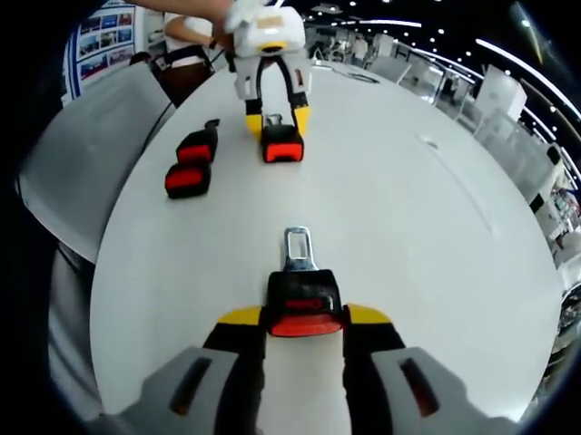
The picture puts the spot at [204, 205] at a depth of 0.189 meters.
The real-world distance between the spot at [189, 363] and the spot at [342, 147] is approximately 0.302 meters.
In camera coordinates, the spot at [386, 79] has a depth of 0.990 meters.
